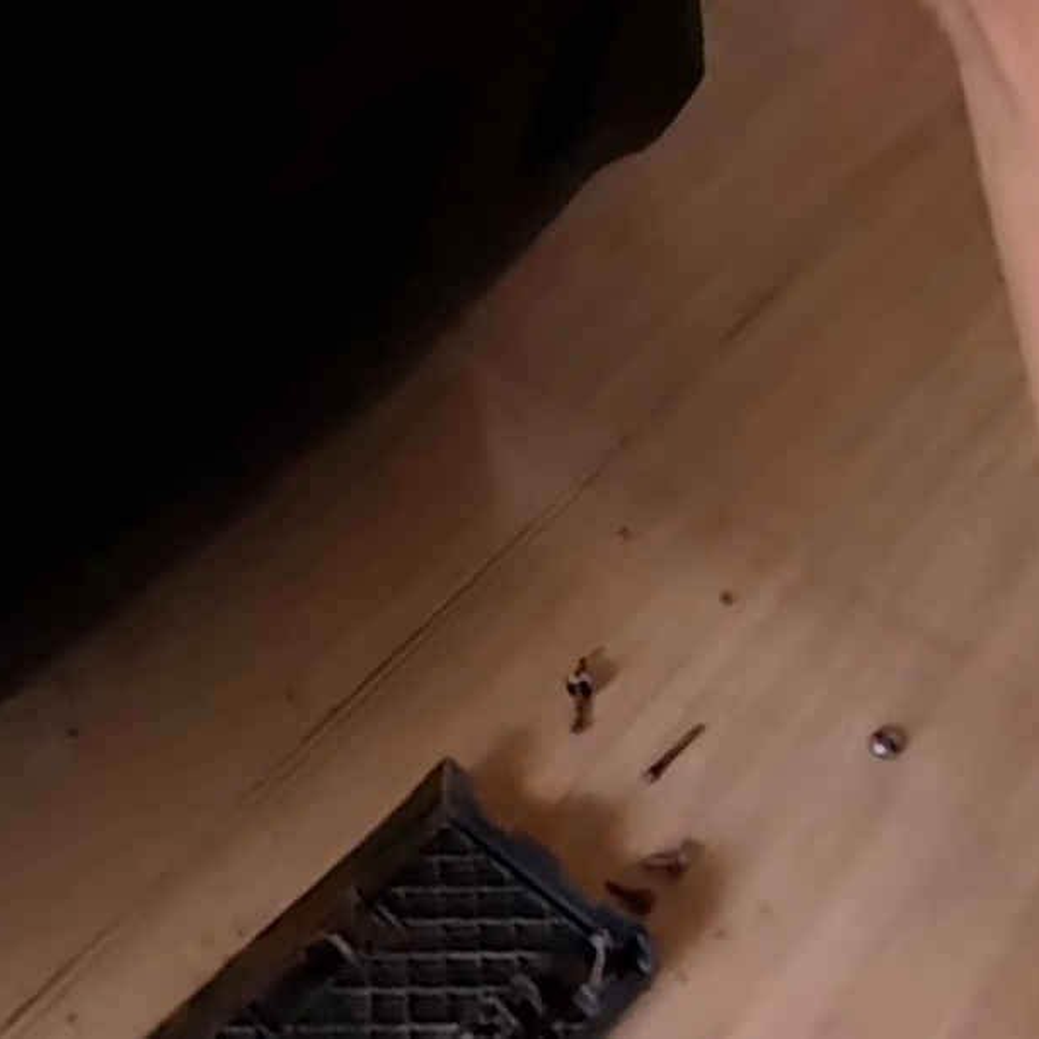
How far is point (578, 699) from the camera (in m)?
0.791
